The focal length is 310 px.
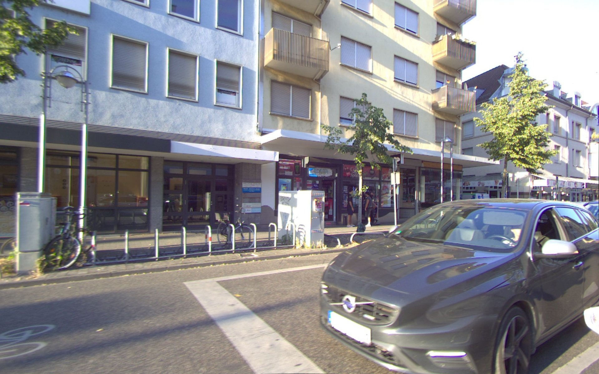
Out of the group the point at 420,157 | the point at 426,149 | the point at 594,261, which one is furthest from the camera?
the point at 420,157

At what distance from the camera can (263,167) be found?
1366cm

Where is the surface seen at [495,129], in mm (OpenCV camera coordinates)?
(10003, -2970, 15865)

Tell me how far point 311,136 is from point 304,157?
1.91 m

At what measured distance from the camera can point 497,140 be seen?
54.1 feet

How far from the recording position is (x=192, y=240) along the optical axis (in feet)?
32.3

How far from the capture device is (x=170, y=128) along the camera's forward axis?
11575mm

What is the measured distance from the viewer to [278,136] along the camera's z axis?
12546mm

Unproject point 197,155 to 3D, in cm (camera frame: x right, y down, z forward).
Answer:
(-384, -121, 1134)

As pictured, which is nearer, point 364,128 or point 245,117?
point 364,128

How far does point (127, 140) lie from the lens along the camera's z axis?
9333mm

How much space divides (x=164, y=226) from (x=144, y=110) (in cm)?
433

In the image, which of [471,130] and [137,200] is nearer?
[137,200]

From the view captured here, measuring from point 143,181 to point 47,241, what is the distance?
6.20m

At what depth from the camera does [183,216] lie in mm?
12685

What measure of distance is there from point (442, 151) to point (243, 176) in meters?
11.4

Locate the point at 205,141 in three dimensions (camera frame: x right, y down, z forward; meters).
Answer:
(-3.83, -1.82, 12.21)

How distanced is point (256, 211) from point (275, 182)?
5.05 feet

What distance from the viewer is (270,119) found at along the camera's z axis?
45.5 feet

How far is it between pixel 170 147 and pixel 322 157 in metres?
7.18

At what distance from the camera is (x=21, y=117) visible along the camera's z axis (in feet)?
30.7

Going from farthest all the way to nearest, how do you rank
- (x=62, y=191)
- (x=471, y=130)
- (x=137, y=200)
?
1. (x=471, y=130)
2. (x=62, y=191)
3. (x=137, y=200)

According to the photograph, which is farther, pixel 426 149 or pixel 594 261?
pixel 426 149
